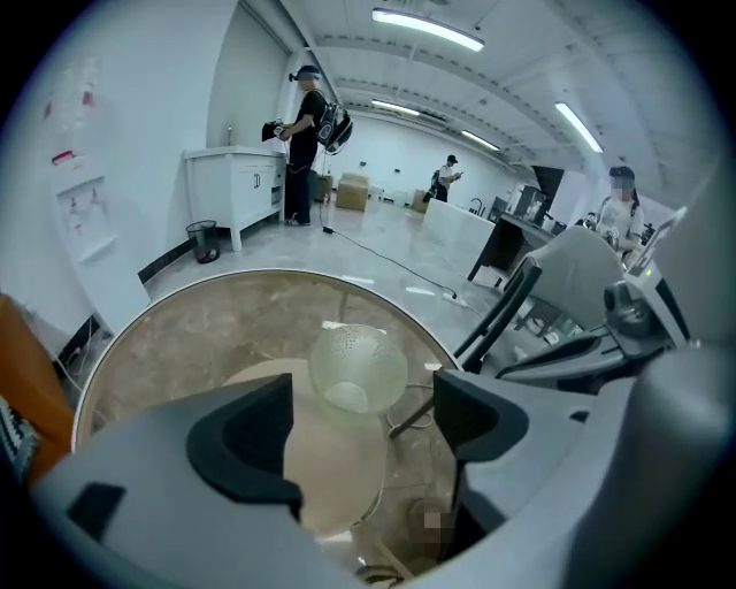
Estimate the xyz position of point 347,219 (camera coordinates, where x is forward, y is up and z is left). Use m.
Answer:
(2.567, 1.118, 0.283)

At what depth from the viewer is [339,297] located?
0.39 metres

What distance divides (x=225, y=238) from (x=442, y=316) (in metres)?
2.01

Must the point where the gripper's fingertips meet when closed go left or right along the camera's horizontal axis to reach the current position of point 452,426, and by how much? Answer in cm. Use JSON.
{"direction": "right", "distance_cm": 2.9}

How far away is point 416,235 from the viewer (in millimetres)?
2615

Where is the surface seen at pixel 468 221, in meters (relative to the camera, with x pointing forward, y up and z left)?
(2.158, 0.991, -1.453)

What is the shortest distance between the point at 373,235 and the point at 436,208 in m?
1.70

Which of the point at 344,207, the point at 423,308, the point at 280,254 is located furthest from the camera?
the point at 344,207

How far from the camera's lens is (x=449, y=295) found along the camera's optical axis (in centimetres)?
131.0

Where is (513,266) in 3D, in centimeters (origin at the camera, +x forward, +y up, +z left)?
(152.3, 26.6, -157.6)

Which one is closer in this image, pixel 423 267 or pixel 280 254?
pixel 280 254

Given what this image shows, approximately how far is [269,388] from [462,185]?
6.69m

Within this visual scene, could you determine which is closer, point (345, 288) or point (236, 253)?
point (345, 288)

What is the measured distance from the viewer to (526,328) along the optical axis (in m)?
1.17

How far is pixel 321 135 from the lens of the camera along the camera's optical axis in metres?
1.28

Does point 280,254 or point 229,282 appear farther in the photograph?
point 280,254

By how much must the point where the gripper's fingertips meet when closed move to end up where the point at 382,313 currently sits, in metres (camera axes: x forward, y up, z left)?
(0.253, 0.006, -0.026)

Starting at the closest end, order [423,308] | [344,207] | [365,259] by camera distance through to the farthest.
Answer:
1. [423,308]
2. [365,259]
3. [344,207]

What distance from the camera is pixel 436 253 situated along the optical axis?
209.8cm

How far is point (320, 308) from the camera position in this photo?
15.72 inches

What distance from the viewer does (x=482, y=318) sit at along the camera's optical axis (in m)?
1.17

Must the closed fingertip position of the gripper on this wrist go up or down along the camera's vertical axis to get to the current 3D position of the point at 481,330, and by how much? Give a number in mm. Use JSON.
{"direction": "down", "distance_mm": 64}

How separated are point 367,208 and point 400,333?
12.378 ft

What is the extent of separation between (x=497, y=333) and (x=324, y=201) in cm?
342.6

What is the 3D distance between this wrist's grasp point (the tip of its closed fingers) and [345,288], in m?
0.29

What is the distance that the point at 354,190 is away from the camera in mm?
3034

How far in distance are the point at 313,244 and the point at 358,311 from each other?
139.3cm
